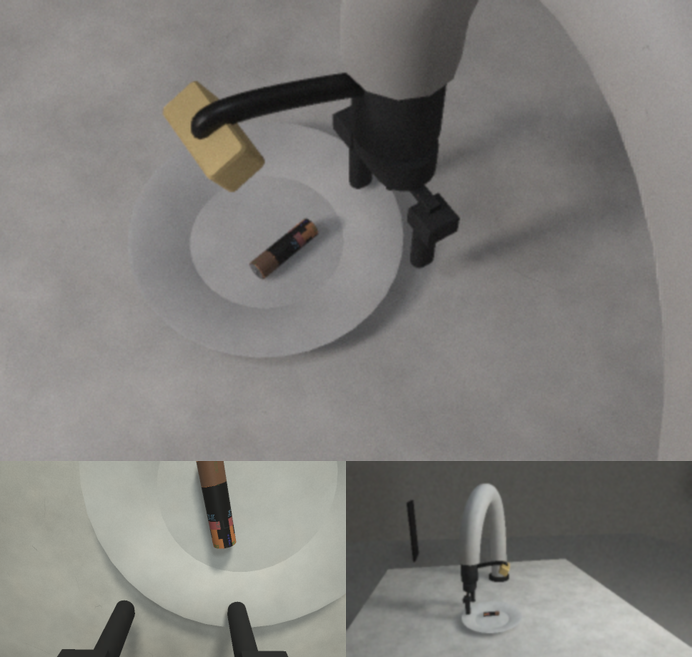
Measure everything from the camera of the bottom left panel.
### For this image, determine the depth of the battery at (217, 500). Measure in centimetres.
13.0 cm

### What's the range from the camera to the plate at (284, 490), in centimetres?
13.6 cm

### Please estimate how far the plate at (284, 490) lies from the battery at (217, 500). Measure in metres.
0.042 m

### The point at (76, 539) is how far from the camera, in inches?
6.9 in

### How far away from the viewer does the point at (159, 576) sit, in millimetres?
164 mm

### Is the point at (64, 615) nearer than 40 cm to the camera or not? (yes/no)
Yes

